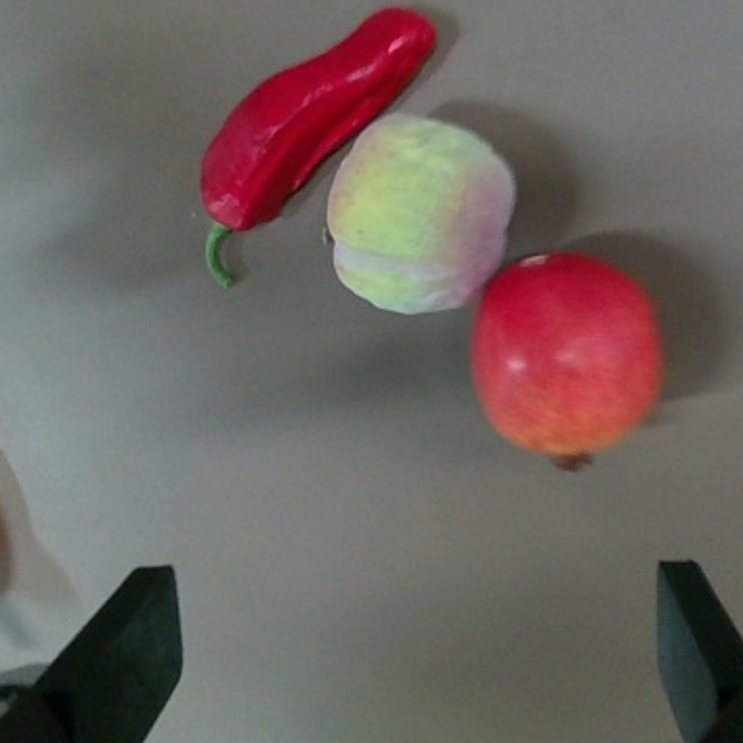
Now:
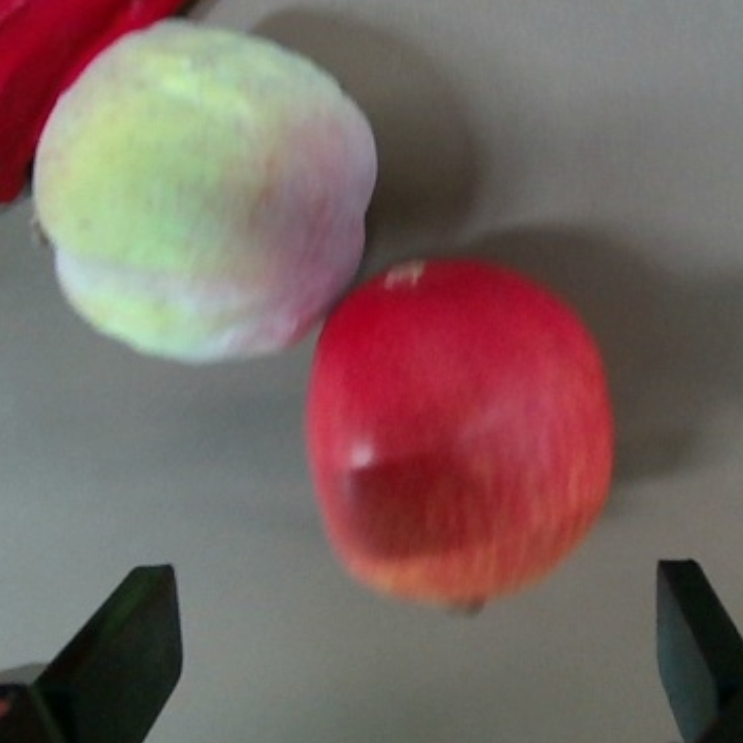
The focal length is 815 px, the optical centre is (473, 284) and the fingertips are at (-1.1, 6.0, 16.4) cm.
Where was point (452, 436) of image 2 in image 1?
[563, 351]
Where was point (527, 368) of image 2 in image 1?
[607, 313]
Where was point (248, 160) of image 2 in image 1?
[451, 196]
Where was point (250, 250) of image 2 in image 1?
[451, 246]
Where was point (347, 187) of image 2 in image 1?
[501, 209]
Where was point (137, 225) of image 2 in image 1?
[390, 232]
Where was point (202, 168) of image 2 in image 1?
[427, 200]
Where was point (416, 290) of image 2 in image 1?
[542, 269]
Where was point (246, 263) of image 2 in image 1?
[448, 253]
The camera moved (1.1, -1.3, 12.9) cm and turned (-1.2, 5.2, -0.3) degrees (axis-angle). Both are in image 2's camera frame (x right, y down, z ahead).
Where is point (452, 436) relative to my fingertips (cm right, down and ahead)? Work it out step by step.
Same point in image 1: (563, 351)
Lens distortion: small
Without the rotation = (563, 351) rotated by (1.2, -5.2, 0.3) degrees = (488, 334)
Shift in y = 334 - 436 = -102 px
Pixels from centre = 334 - 284 = 50 px
Depth = (focal length × move down - pixels from centre × move ahead) / shift = (815 × (-1.3) - 50 × 12.9) / (-102) = (-1059.5 - 645) / (-102) = -1704.5 / (-102) = 16.7 cm
Right of the camera = (x - centre x) × depth / focal length = (452 - 473) × 16.7 / 815 = -0.4 cm
Down from the camera = (y - centre y) × depth / focal length = (436 - 284) × 16.7 / 815 = 3.1 cm
From the fingertips = (right, down, depth) - fingertips = (-0.4, 3.1, 16.7) - (-1.1, 6.0, 16.4) = (0.7, -2.9, 0.3) cm
Between the fingers? no
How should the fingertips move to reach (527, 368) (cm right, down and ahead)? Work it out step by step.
Same point in image 1: (607, 313)
Lens distortion: small
Without the rotation = (607, 313) rotated by (1.2, -5.2, 0.3) degrees = (532, 296)
Shift in y = 296 - 368 = -72 px
Pixels from centre = 296 - 284 = 12 px
Depth = (focal length × move down - pixels from centre × move ahead) / shift = (815 × (-1.3) - 12 × 12.9) / (-72) = (-1059.5 - 154.8) / (-72) = -1214.3 / (-72) = 16.9 cm
Right of the camera = (x - centre x) × depth / focal length = (527 - 473) × 16.9 / 815 = 1.1 cm
Down from the camera = (y - centre y) × depth / focal length = (368 - 284) × 16.9 / 815 = 1.7 cm
From the fingertips = (right, down, depth) - fingertips = (1.1, 1.7, 16.9) - (-1.1, 6.0, 16.4) = (2.2, -4.3, 0.5) cm
Between the fingers? no
